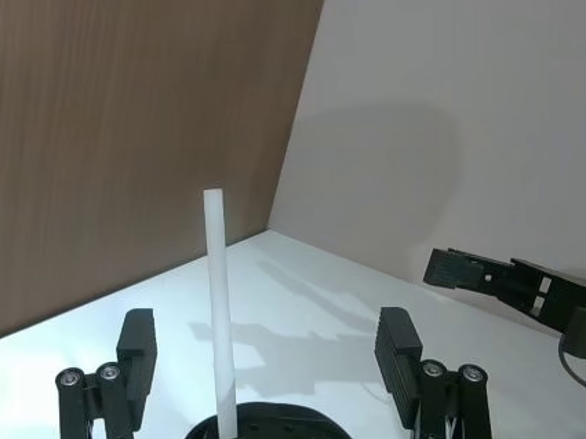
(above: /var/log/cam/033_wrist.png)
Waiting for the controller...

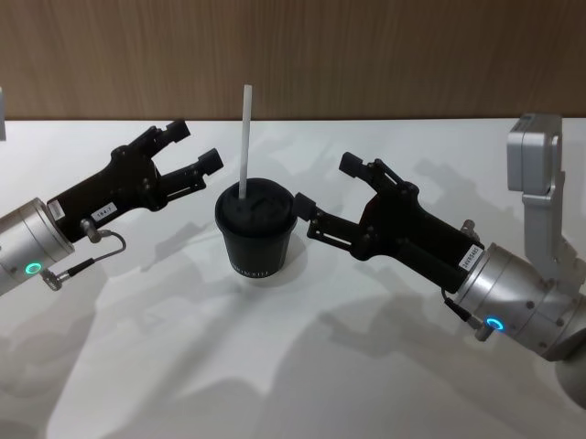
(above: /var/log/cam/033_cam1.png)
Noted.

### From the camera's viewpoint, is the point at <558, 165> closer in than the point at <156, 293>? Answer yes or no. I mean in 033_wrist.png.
No

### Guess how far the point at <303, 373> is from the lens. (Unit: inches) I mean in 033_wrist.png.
20.2 in

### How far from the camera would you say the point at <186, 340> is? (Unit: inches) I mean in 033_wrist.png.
20.0 in

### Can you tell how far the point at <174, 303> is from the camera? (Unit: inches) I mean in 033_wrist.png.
22.5 in

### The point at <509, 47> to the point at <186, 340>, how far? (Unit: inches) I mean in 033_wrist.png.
22.6 in

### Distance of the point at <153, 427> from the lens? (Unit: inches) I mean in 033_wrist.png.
15.0 in

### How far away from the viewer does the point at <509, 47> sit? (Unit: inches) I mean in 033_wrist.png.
29.5 in

